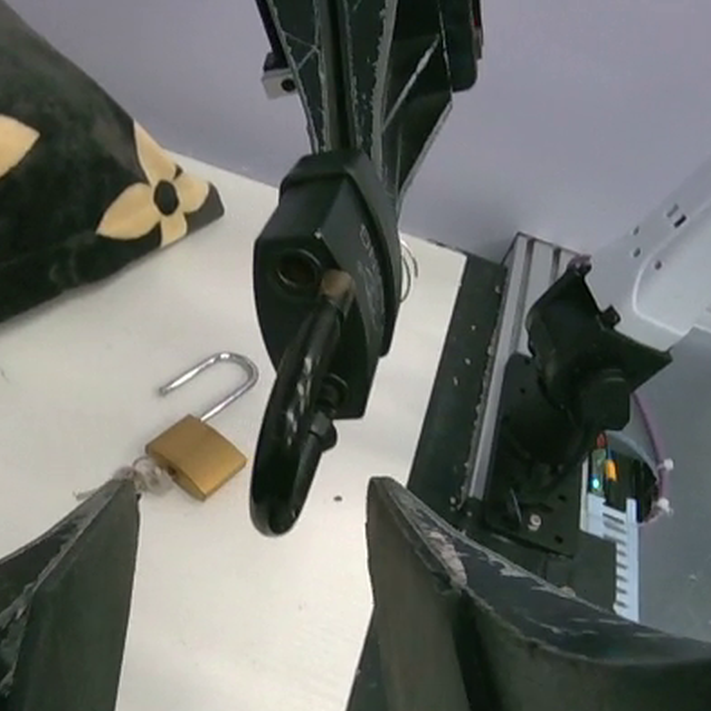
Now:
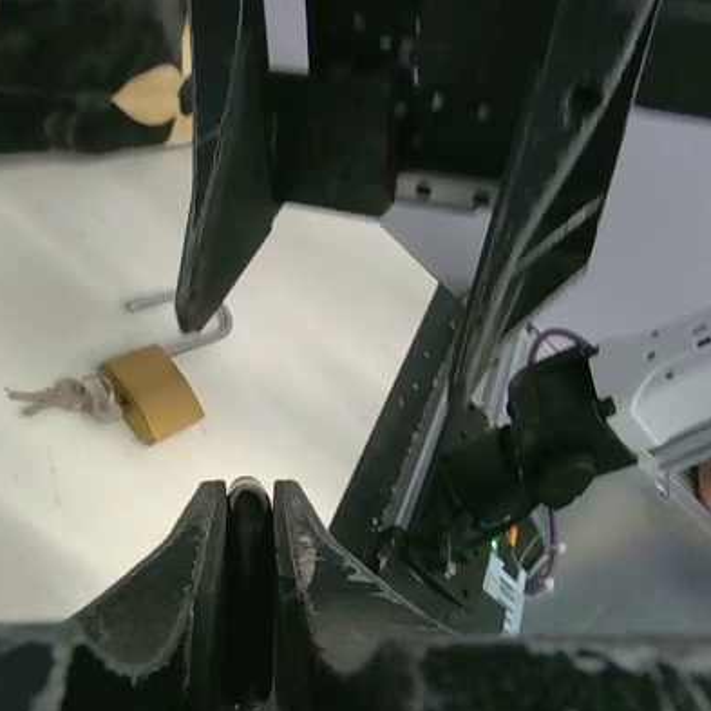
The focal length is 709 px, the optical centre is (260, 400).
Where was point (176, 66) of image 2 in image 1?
[142, 181]
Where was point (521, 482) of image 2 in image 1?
[569, 415]
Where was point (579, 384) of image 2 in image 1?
[583, 303]
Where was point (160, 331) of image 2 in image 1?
[192, 403]
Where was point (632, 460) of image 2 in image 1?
[664, 356]
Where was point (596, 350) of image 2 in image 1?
[589, 266]
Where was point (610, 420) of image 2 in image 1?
[618, 327]
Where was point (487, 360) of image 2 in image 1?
moved
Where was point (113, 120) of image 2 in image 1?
[104, 247]
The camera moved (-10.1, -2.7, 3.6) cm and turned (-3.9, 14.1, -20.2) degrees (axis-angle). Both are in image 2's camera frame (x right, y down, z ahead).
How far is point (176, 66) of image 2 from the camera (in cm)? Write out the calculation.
Match in image 1: (142, 181)
Lens distortion: small
With the camera's turn undone = (142, 181) rotated by (3.9, -14.1, 20.2) degrees = (52, 50)
Shift in x = 52 - 176 = -124 px
Pixels from centre = 52 - 260 = -208 px
Depth = (focal length · move right - pixels from centre · move ahead) / shift = (709 · (-10.1) - (-208) · 3.6) / (-124) = (-7160.9 - (-748.8)) / (-124) = -6412.1 / (-124) = 51.7 cm
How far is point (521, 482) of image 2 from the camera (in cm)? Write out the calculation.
Match in image 1: (569, 415)
Lens distortion: small
With the camera's turn undone = (569, 415) rotated by (3.9, -14.1, 20.2) degrees = (367, 437)
Shift in x = 367 - 521 = -154 px
Pixels from centre = 367 - 260 = 107 px
Depth = (focal length · move right - pixels from centre · move ahead) / shift = (709 · (-10.1) - 107 · 3.6) / (-154) = (-7160.9 - 385.2) / (-154) = -7546.1 / (-154) = 49.0 cm
